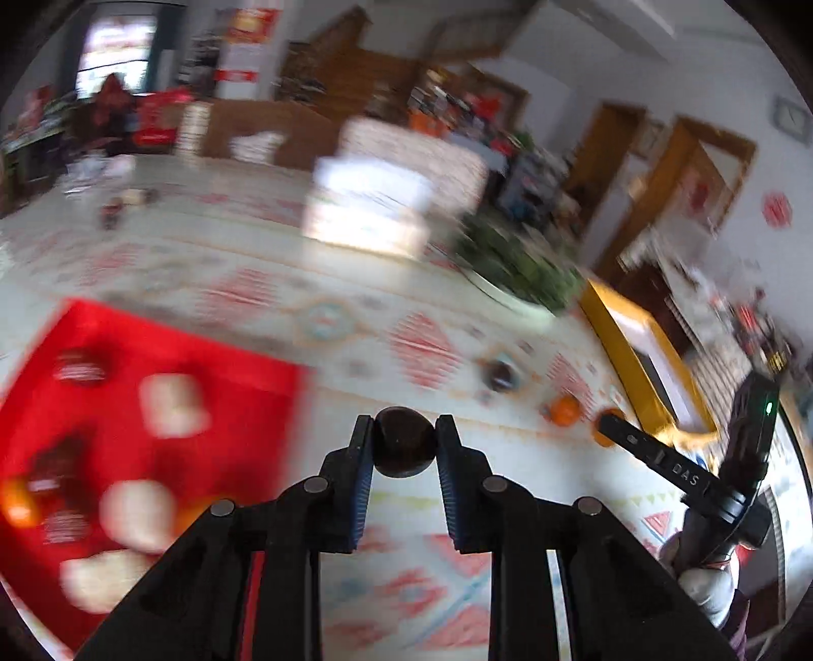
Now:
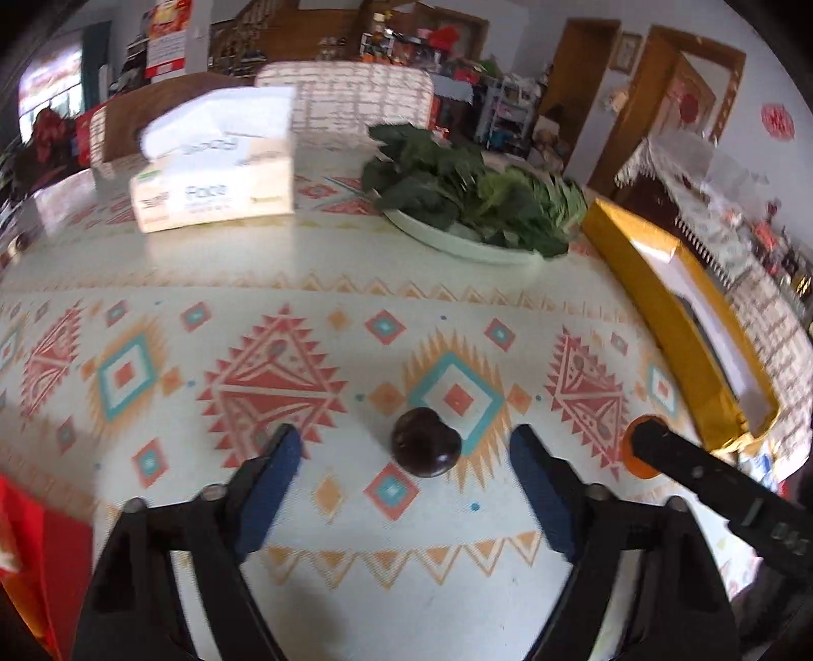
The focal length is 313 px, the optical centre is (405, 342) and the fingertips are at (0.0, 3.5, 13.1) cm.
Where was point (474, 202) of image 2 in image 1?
[517, 275]
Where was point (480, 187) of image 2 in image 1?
[519, 265]
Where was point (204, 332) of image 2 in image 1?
[376, 311]
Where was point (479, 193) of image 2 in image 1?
[518, 268]
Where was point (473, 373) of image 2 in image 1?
[514, 361]
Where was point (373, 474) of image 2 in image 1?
[477, 390]
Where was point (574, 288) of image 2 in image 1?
[567, 334]
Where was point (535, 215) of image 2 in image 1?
[550, 288]
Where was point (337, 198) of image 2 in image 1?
[436, 256]
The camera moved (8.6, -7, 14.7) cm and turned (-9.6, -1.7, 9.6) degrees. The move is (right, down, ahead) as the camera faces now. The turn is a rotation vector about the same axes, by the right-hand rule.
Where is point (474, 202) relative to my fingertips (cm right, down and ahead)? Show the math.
Same point in image 1: (517, 275)
Lens distortion: too large to triangulate
Depth by eye ~ 21.5 cm
Right of the camera ~ 5.2 cm
Down from the camera ~ -10.6 cm
Offset = (right, down, depth) - fingertips = (5.2, -10.6, 21.5) - (0.0, 3.5, 13.1) = (5.2, -14.1, 8.4) cm
Would closing now pinch that exact spot? no
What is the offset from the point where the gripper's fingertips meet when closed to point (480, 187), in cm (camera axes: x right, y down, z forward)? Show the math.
Same point in image 1: (519, 265)
Lens distortion: too large to triangulate
Depth by eye ~ 21.0 cm
Right of the camera ~ 5.7 cm
Down from the camera ~ -11.6 cm
Offset = (right, down, depth) - fingertips = (5.7, -11.6, 21.0) - (0.0, 3.5, 13.1) = (5.7, -15.1, 7.9) cm
Would closing now pinch that exact spot? no
